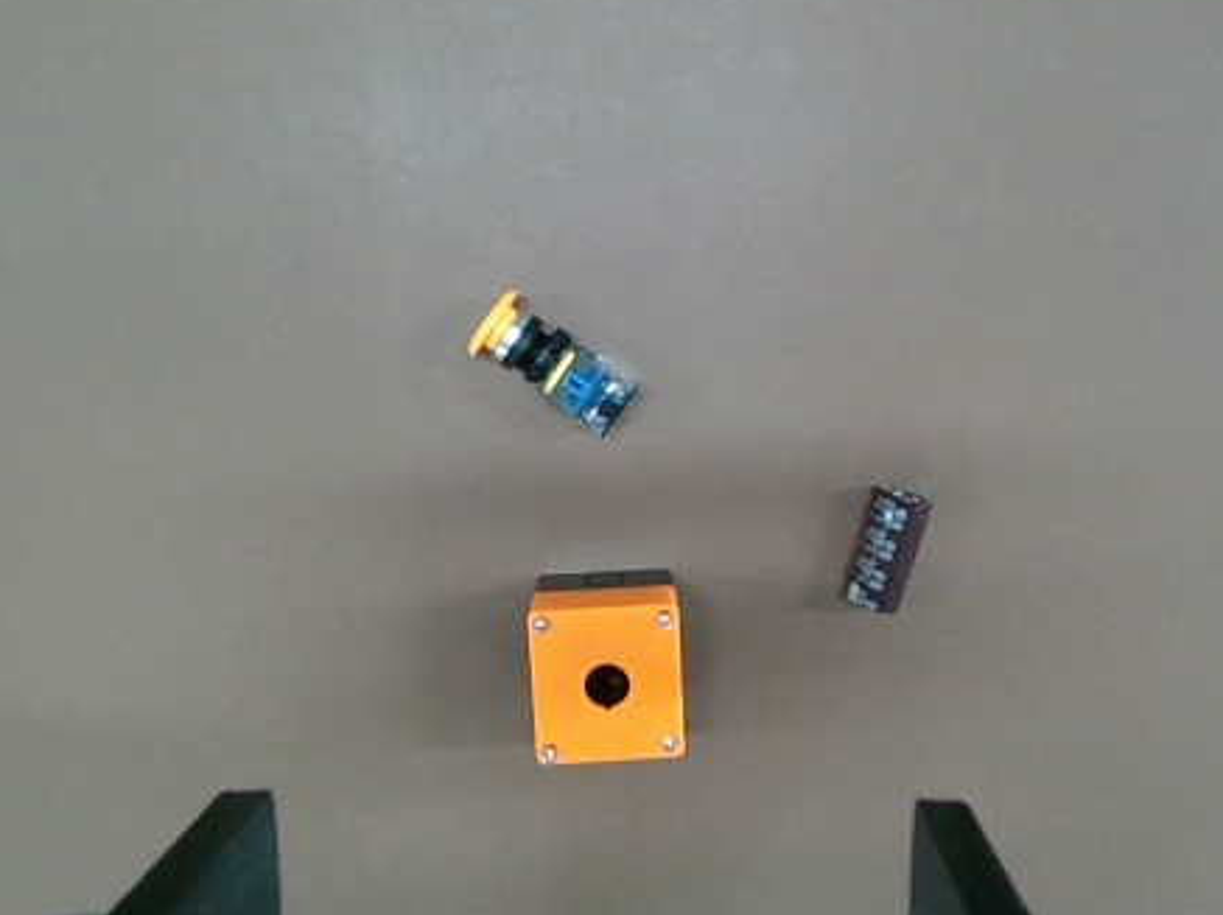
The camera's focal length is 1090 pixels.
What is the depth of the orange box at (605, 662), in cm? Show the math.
Physical span: about 9.0 cm
Endpoints: (602, 575), (610, 760)
Apparent span = sqrt((610 - 602)^2 + (760 - 575)^2) = 185 px
Distance from the camera = focal length * physical span / apparent span = 1090 * 9.0 / 185 = 53.0 cm
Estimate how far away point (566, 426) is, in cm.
55.9
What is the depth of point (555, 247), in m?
0.545
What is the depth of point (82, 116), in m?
0.524
